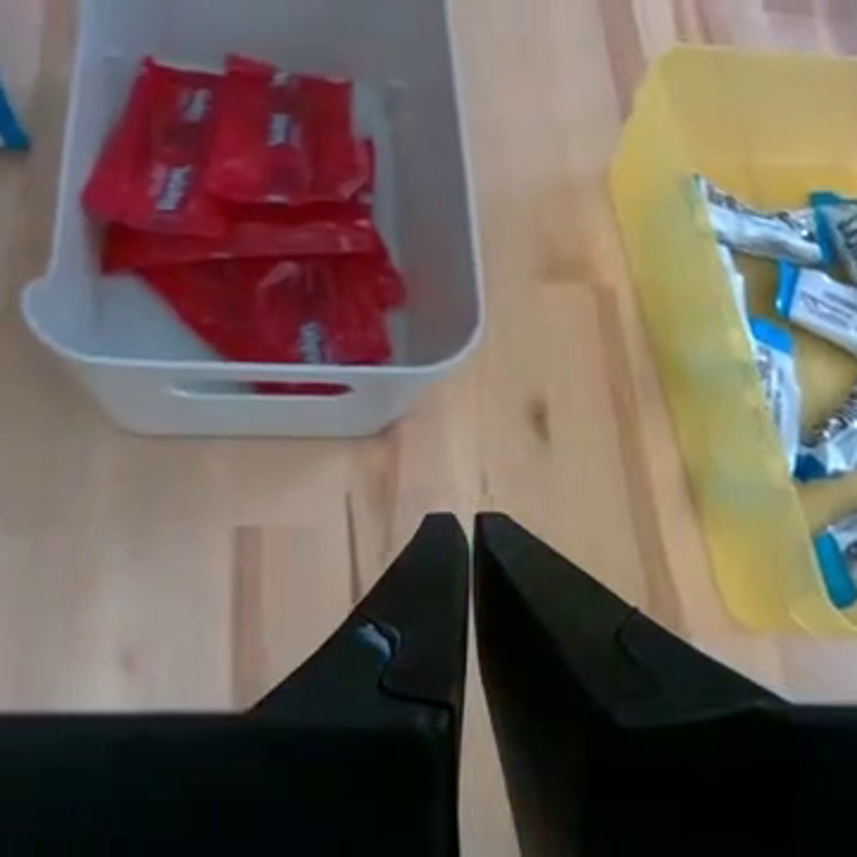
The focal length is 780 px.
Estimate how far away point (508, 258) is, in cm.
35.7
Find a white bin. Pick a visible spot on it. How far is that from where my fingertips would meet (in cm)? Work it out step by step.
Where the fingertips would meet: at (483, 552), depth ≈ 10.9 cm
White bin: at (167, 391), depth ≈ 24.3 cm
Forward = object depth − fingertip depth = 24.3 − 10.9 = 13.4 cm
Right of the fingertips ≈ -8.6 cm
Down from the fingertips ≈ -2.8 cm
Straight-line distance = √(forward² + right² + down²) = √(13.4² + (-8.6)² + (-2.8)²) = 16.2 cm
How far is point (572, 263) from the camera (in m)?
0.364
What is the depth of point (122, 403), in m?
0.256
